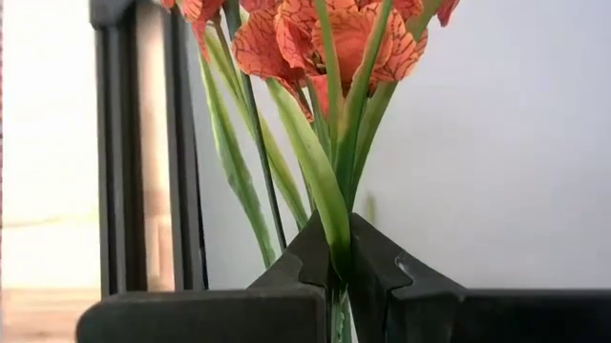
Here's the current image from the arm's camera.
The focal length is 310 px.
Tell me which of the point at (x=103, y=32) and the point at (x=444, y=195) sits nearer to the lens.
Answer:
point at (x=444, y=195)
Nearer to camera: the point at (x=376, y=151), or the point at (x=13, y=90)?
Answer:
point at (x=376, y=151)
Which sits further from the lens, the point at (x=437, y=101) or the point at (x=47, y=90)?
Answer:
point at (x=47, y=90)
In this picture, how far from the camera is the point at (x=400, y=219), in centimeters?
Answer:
19.6
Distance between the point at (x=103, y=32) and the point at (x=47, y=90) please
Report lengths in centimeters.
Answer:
6.8
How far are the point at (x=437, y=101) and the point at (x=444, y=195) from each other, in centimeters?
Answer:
6.0
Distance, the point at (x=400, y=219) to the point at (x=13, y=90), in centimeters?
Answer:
33.3
